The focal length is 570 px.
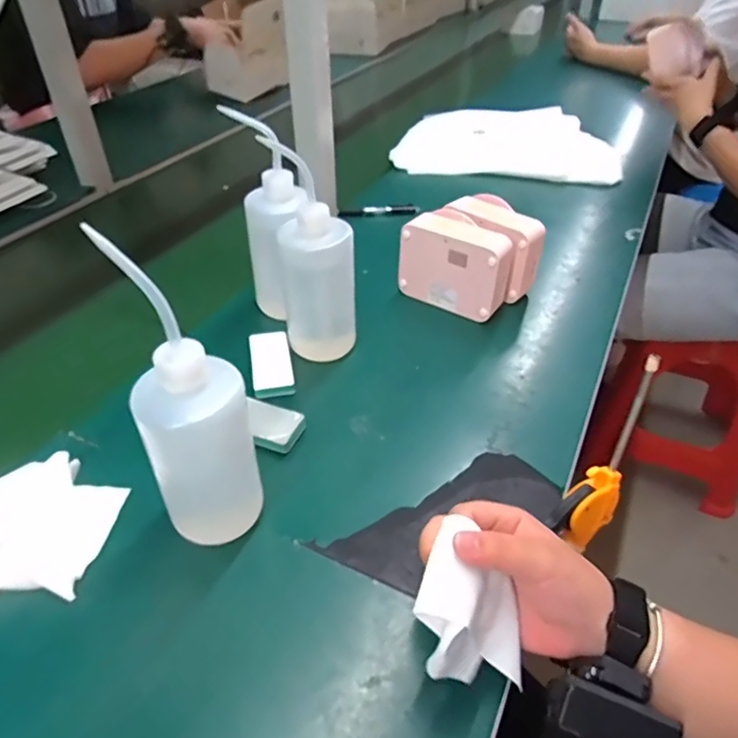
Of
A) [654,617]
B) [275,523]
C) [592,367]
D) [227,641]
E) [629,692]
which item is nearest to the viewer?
[629,692]

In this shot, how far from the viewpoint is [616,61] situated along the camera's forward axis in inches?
59.86

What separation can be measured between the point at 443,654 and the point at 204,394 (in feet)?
0.726

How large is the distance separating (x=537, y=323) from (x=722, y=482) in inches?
34.95

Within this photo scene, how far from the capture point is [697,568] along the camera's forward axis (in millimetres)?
1283

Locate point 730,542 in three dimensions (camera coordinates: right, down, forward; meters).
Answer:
(0.806, 0.387, 1.265)

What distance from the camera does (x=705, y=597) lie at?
127.2 cm

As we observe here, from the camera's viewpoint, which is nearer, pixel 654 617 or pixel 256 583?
pixel 654 617

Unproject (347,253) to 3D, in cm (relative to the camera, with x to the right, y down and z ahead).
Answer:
(-2.2, -11.6, 56.9)

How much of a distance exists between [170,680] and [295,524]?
14.1 centimetres

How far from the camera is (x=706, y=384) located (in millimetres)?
1545

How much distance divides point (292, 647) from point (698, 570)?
121.6 cm

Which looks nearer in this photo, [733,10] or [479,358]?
[479,358]

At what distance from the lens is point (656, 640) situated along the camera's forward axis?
1.176 feet

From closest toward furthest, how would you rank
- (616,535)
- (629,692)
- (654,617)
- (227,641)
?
(629,692)
(654,617)
(227,641)
(616,535)

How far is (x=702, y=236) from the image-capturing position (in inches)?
45.49

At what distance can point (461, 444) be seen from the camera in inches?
21.27

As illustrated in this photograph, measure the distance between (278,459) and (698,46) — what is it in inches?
44.36

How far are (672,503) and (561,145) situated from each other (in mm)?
854

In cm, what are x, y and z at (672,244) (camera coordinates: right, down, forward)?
(67.0, -27.4, 125.2)

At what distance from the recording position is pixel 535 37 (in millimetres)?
2084

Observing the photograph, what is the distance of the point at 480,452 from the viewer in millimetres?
527

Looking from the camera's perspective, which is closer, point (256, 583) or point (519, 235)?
point (256, 583)
